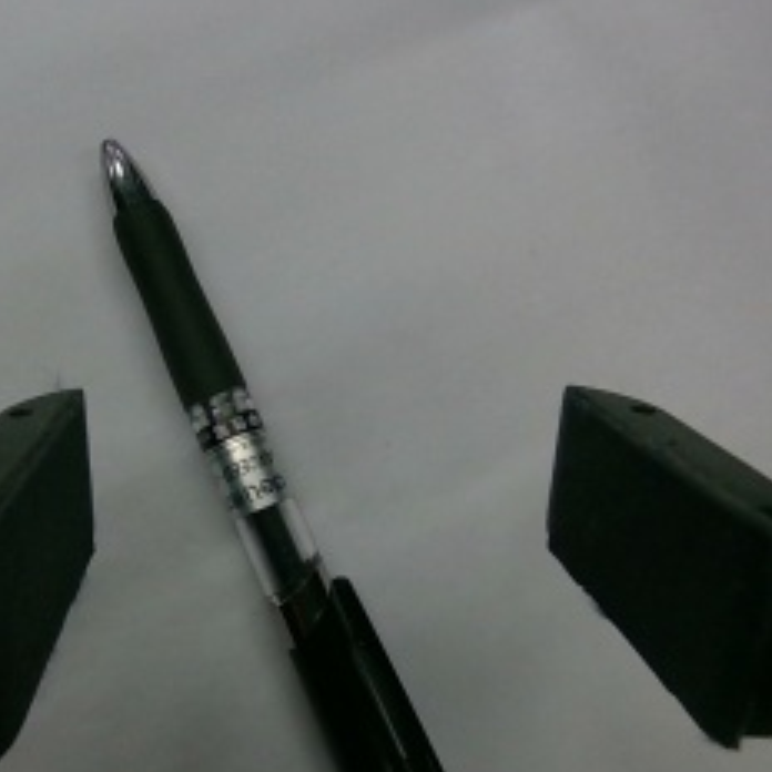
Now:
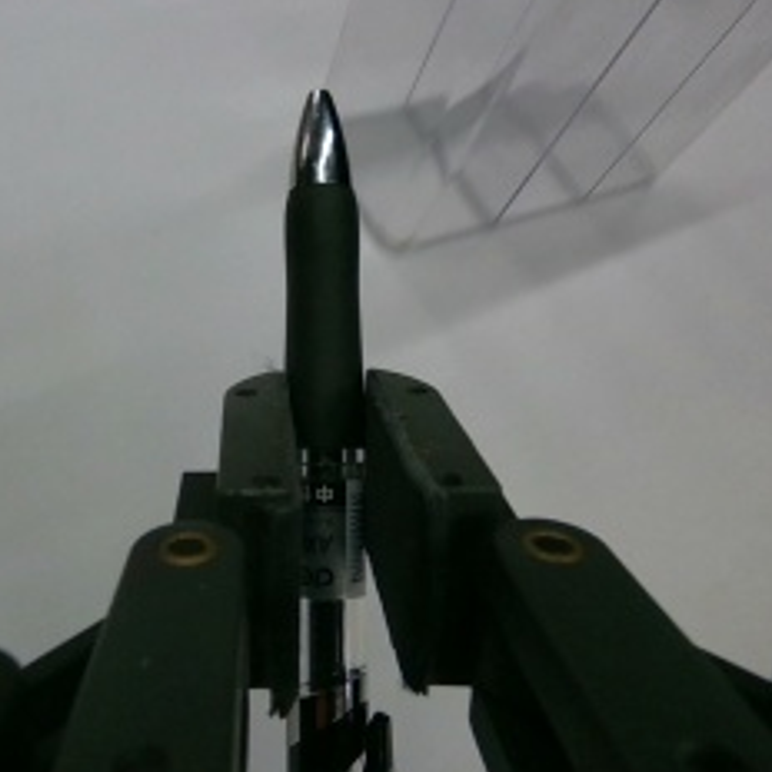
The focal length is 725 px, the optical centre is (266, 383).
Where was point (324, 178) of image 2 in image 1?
moved
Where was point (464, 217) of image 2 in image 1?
out of view
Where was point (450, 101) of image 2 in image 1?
out of view
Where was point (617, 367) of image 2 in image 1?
out of view
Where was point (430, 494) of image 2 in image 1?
on the gripper
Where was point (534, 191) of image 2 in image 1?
out of view
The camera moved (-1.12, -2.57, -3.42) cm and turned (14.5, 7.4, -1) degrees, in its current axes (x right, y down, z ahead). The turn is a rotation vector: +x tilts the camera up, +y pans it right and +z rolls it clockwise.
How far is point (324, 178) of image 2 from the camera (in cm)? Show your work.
In image 1: it moved, so can't triangulate
Estimated depth ≈ 9.5 cm
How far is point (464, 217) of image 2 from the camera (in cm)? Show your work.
In image 1: out of view, so can't triangulate
Estimated depth ≈ 23.1 cm
